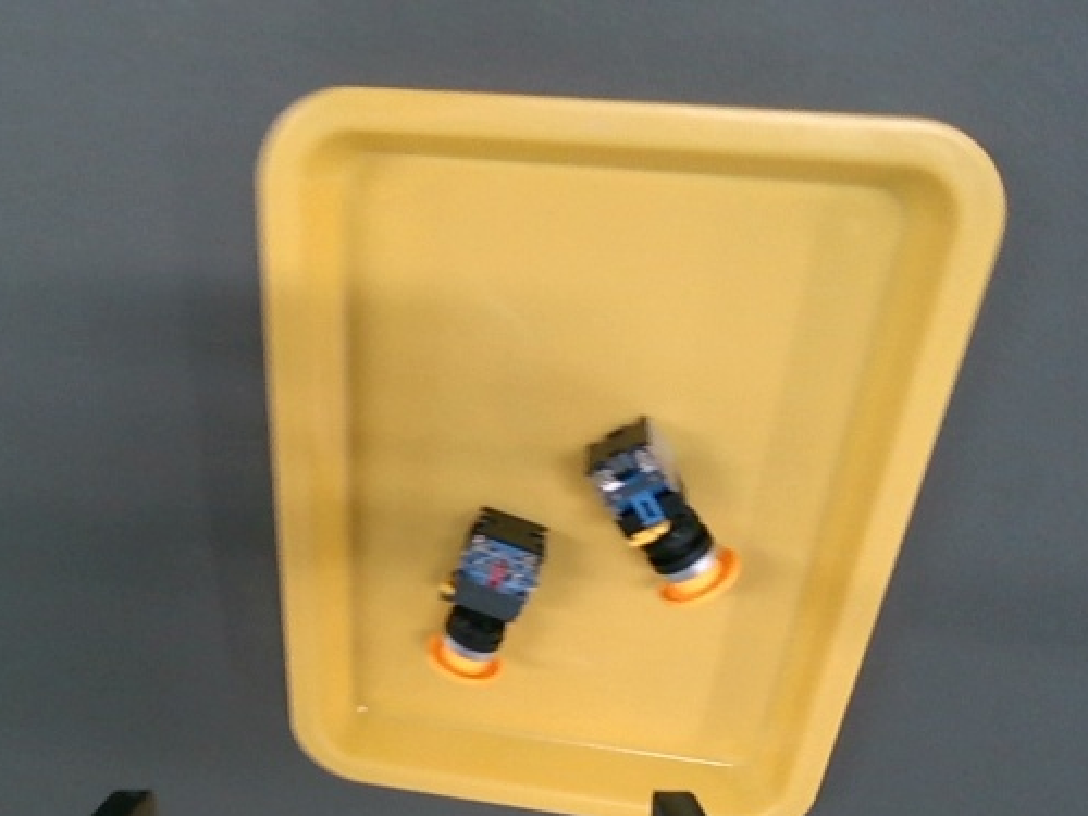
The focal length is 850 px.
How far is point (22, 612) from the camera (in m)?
0.48
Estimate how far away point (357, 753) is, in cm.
45.5
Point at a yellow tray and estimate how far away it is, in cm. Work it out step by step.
Position in the image: (373, 283)
Endpoints: (273, 446), (918, 485)
Span in pixels = √((918 − 273)² + (485 − 446)²) = 646 px
True span ≈ 26.9 cm
Depth = focal length × true span / span in pixels = 850 × 26.9 / 646 = 35.4 cm
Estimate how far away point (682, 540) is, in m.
0.35
